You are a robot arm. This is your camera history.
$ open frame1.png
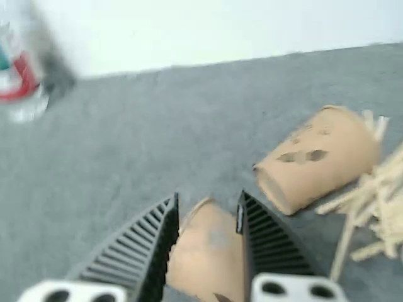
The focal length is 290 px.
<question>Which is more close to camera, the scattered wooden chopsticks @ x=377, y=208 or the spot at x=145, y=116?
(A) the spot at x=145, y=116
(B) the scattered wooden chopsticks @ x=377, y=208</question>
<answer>B</answer>
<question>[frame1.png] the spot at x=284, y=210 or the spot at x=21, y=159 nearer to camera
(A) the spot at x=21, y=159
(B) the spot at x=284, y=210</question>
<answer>B</answer>
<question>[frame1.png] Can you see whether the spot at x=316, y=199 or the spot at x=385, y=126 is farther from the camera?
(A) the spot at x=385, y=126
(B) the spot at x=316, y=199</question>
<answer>A</answer>
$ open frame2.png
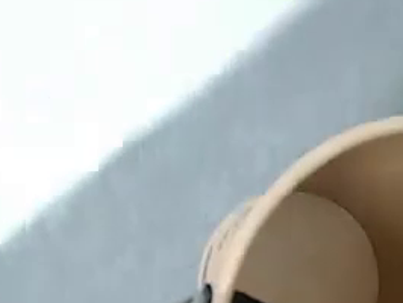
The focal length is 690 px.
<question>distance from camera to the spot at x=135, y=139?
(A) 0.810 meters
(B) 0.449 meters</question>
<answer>B</answer>
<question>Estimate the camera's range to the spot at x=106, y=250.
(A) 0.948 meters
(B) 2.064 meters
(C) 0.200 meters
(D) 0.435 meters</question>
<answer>D</answer>
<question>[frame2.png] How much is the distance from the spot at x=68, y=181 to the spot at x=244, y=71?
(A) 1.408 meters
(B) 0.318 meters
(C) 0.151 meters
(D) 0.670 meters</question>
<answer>C</answer>
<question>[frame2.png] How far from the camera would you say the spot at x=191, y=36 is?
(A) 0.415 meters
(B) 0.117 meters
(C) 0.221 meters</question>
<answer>A</answer>
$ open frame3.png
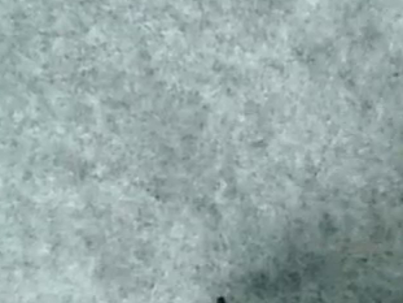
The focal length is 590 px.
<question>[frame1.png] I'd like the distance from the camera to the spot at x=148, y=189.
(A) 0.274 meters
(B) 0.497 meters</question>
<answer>A</answer>
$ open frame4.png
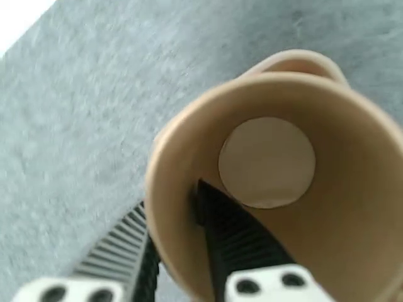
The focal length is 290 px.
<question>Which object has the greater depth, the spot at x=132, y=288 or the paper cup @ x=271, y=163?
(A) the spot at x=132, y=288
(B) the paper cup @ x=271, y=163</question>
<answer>B</answer>
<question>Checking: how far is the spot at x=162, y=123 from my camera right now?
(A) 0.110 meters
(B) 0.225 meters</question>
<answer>B</answer>
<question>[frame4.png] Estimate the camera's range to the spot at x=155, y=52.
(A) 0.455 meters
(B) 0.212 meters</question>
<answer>B</answer>
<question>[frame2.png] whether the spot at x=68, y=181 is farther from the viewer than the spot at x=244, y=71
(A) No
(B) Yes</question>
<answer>B</answer>
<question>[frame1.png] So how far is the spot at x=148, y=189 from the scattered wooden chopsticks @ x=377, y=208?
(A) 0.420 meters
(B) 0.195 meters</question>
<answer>B</answer>
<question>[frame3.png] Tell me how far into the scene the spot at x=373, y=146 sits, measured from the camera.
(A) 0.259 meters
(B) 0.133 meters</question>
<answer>B</answer>
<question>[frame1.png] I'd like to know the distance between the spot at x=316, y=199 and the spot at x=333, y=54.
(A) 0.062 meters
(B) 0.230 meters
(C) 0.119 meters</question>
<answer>B</answer>
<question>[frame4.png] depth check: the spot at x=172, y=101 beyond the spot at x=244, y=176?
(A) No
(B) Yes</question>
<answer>B</answer>
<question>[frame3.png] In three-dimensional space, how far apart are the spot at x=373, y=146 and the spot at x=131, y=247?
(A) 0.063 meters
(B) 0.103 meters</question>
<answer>A</answer>
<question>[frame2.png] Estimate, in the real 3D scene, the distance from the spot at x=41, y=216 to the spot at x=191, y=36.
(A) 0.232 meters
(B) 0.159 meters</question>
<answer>B</answer>
